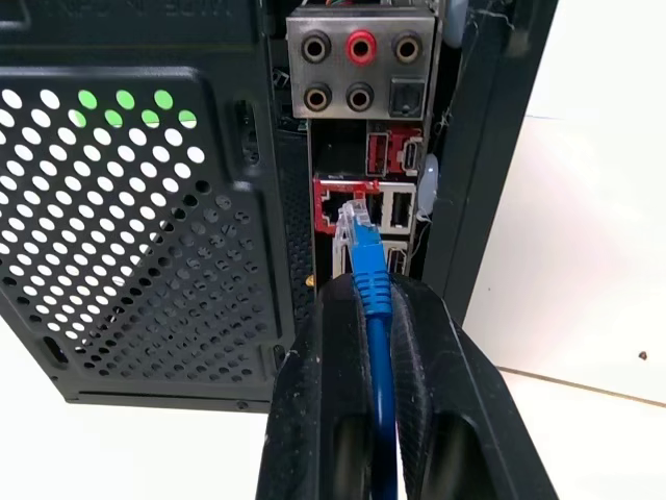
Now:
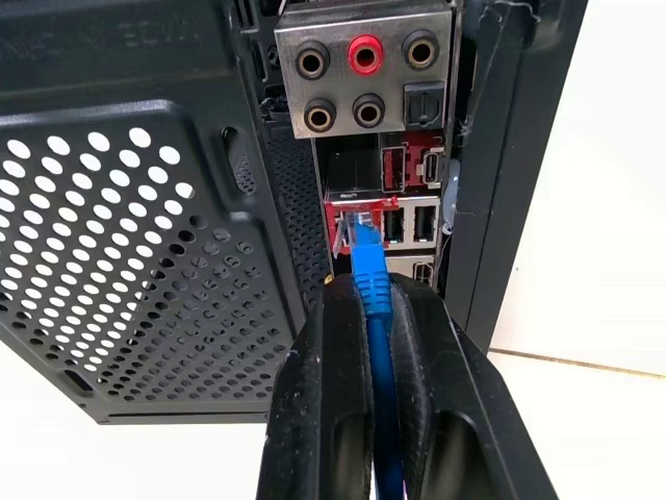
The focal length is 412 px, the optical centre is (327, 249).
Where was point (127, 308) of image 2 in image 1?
[120, 272]
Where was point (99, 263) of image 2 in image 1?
[102, 221]
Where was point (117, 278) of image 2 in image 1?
[116, 239]
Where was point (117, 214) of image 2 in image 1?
[128, 172]
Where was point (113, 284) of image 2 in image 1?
[111, 245]
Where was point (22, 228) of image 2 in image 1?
[35, 178]
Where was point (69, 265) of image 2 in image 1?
[72, 221]
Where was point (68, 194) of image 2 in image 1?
[86, 148]
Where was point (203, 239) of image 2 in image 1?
[205, 205]
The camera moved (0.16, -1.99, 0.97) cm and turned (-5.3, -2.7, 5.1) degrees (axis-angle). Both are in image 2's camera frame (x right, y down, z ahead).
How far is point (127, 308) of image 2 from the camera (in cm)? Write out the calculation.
Same point in image 1: (120, 272)
Lens distortion: small
Corrected for the turn = (120, 272) rotated by (5.3, 2.7, -5.1) degrees = (145, 251)
Disparity in y = 251 - 308 = -57 px
Pixels from centre = 251 - 249 = 2 px
Depth = (focal length * move down - pixels from centre * move ahead) / disparity = (412 * (-1.99) - 2 * 0.97) / (-57) = (-819.88 - 1.94) / (-57) = -821.82 / (-57) = 14.4 cm
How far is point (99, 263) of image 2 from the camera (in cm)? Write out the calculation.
Same point in image 1: (102, 221)
Lens distortion: small
Corrected for the turn = (102, 221) rotated by (5.3, 2.7, -5.1) degrees = (122, 203)
Disparity in y = 203 - 263 = -60 px
Pixels from centre = 203 - 249 = -46 px
Depth = (focal length * move down - pixels from centre * move ahead) / disparity = (412 * (-1.99) - (-46) * 0.97) / (-60) = (-819.88 - (-44.62)) / (-60) = -775.26 / (-60) = 12.9 cm
